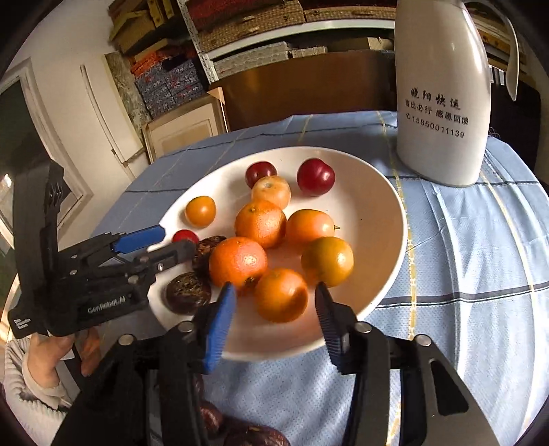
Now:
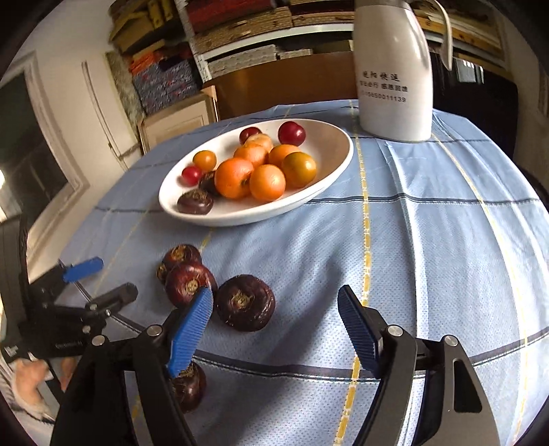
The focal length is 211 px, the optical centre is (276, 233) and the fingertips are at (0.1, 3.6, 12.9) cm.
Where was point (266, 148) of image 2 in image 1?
[282, 205]
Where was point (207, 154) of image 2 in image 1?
[204, 202]
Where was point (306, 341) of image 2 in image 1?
out of view
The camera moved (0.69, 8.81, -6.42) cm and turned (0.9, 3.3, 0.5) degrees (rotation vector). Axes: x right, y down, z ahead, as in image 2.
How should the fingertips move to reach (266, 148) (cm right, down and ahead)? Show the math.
Match in image 1: (282, 205)
Lens distortion: too large to triangulate
Estimated depth ≈ 26.6 cm
Right of the camera ≈ -1.3 cm
Down from the camera ≈ -11.4 cm
Offset = (right, down, depth) - fingertips = (-1.3, -11.4, 26.6) - (0.1, 3.6, 12.9) = (-1.4, -15.0, 13.7) cm
Would the fingertips close on that exact spot? no
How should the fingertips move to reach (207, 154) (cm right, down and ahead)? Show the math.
Match in image 1: (204, 202)
Lens distortion: too large to triangulate
Estimated depth ≈ 28.2 cm
Right of the camera ≈ -10.0 cm
Down from the camera ≈ -11.6 cm
Offset = (right, down, depth) - fingertips = (-10.0, -11.6, 28.2) - (0.1, 3.6, 12.9) = (-10.1, -15.2, 15.3) cm
Would the fingertips close on that exact spot? no
